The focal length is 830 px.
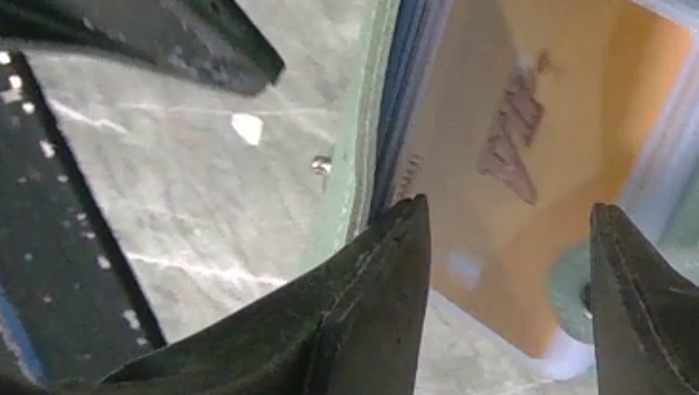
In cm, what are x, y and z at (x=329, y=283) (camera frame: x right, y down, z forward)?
(-0.2, 1.1, 10.7)

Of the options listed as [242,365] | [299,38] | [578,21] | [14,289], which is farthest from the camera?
[14,289]

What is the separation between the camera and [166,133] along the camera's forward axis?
0.851 feet

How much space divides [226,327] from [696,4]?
4.40 inches

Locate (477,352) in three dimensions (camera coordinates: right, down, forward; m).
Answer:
(0.035, 0.041, 0.223)

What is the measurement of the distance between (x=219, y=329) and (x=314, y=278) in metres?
0.02

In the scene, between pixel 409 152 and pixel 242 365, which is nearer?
pixel 242 365

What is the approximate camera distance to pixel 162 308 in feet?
0.95

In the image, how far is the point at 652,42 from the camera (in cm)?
15.8

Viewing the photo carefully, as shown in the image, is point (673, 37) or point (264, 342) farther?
point (673, 37)

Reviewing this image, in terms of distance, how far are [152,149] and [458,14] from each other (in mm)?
120

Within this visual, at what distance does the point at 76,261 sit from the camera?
12.01 inches

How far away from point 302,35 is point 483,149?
61 millimetres

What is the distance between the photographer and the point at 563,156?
6.94 inches

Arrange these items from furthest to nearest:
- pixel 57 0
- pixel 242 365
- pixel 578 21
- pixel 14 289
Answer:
pixel 14 289
pixel 578 21
pixel 57 0
pixel 242 365

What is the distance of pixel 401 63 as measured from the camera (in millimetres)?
194

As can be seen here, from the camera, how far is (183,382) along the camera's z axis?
7.6 centimetres

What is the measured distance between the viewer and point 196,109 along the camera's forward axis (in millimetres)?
249

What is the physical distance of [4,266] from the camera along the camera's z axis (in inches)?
12.94

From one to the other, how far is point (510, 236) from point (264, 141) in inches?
3.17

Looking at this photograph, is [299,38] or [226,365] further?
[299,38]

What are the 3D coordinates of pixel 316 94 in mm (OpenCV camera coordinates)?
(-8, -27, 223)

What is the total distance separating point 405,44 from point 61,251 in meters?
0.17
